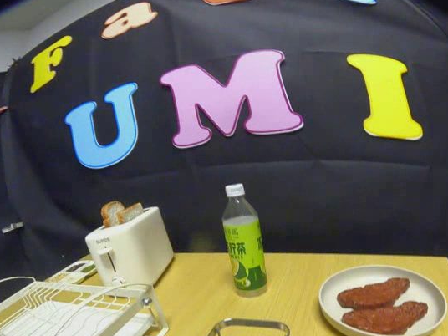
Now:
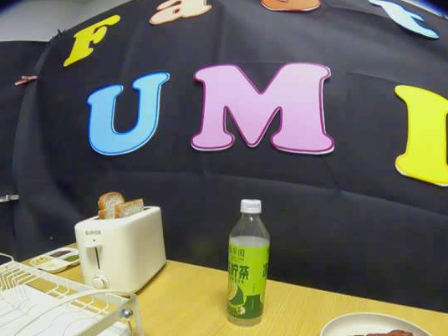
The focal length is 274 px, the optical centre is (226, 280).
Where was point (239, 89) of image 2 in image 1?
[204, 86]
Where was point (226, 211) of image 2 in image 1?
[217, 198]
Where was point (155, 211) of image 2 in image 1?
[154, 210]
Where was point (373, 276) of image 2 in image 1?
[368, 235]
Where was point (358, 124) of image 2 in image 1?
[320, 97]
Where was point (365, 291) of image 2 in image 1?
[364, 251]
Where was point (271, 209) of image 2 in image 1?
[257, 189]
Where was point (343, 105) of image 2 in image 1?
[303, 83]
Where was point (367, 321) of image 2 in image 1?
[364, 274]
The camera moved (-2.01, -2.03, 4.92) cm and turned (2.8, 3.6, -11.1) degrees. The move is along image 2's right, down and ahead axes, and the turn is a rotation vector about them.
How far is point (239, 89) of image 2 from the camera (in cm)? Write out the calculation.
In image 1: (204, 86)
Lens distortion: too large to triangulate
Depth ≈ 50.0 cm
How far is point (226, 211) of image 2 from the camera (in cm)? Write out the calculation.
In image 1: (217, 198)
Lens distortion: too large to triangulate
Depth ≈ 64.9 cm
